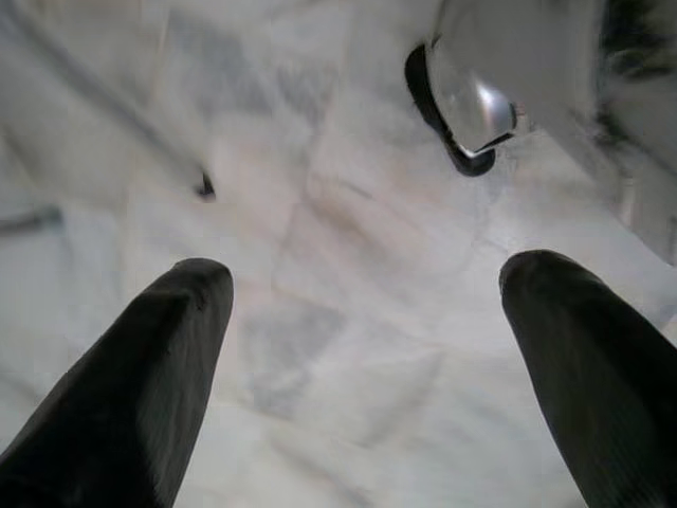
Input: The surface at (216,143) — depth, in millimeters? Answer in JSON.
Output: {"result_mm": 628}
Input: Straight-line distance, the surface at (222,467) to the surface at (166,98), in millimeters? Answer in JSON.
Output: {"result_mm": 682}
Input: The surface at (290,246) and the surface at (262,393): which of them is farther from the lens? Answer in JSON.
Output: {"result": "surface at (262,393)"}
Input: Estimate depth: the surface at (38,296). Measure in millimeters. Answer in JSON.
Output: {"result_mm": 822}
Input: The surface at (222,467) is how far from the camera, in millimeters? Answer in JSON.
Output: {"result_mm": 846}
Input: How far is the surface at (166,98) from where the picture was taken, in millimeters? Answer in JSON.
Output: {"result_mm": 618}
